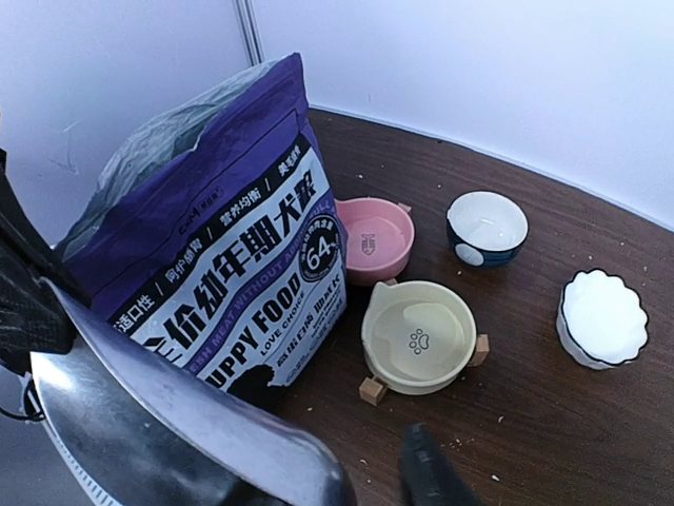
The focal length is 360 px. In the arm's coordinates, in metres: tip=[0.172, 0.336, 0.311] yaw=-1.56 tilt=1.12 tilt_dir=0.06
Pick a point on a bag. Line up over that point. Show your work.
Bag: pixel (206, 245)
Going straight down, the gripper lands at: (376, 486)
Gap right in the picture ≈ -0.096 m
Gap up in the picture ≈ 0.129 m
Picture right, in the arm's axes = (cos(yaw), sin(yaw)) = (cos(-1.56), sin(-1.56)) = (0.011, -1.000)
Picture up, in the arm's axes = (-sin(yaw), cos(yaw)) = (1.000, 0.011)
Move = gap right × picture right + gap up × picture up = -0.096 × (0.011, -1.000) + 0.129 × (1.000, 0.011) = (0.128, 0.097) m
New position = tip + move = (0.172, 0.336) + (0.128, 0.097) = (0.300, 0.433) m
Length of the move = √(0.128² + 0.097²) = 0.161 m
Lined up already (within 0.02 m)? 0.161 ≥ 0.02, so no
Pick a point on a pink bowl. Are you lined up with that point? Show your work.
Pink bowl: pixel (380, 227)
Going straight down, the gripper lands at: (376, 486)
Gap right in the picture ≈ 0.025 m
Gap up in the picture ≈ 0.337 m
Picture right, in the arm's axes = (cos(yaw), sin(yaw)) = (cos(-1.56), sin(-1.56)) = (0.011, -1.000)
Picture up, in the arm's axes = (-sin(yaw), cos(yaw)) = (1.000, 0.011)
Move = gap right × picture right + gap up × picture up = 0.025 × (0.011, -1.000) + 0.337 × (1.000, 0.011) = (0.337, -0.021) m
New position = tip + move = (0.172, 0.336) + (0.337, -0.021) = (0.509, 0.315) m
Length of the move = √(0.337² + (-0.021)²) = 0.338 m
Lined up (within 0.02 m)? 0.338 ≥ 0.02, so no
